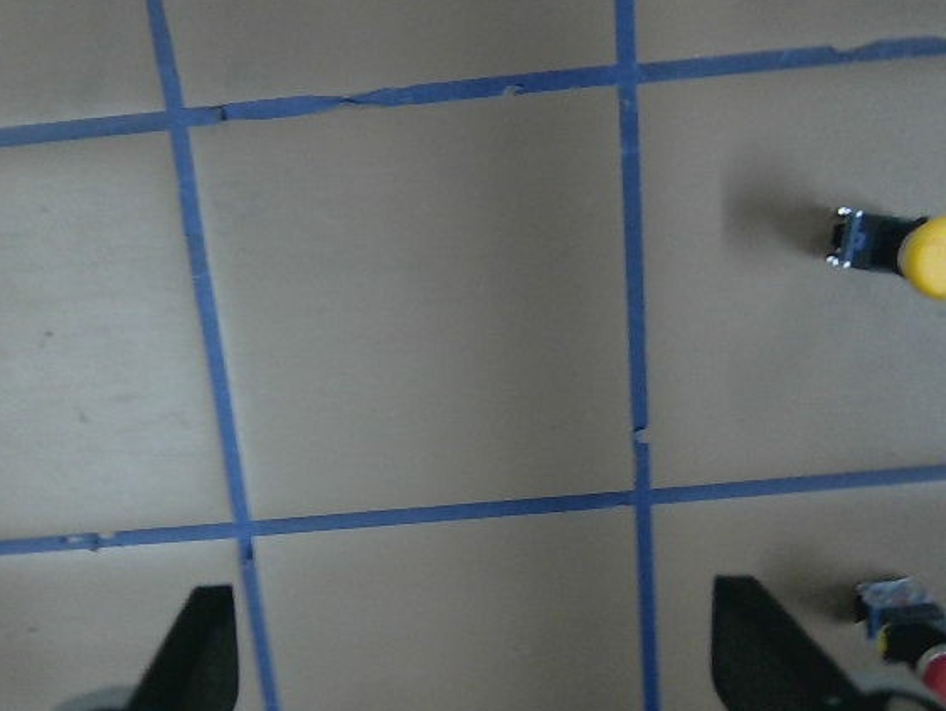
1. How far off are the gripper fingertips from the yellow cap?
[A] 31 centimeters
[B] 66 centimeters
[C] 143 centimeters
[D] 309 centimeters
A
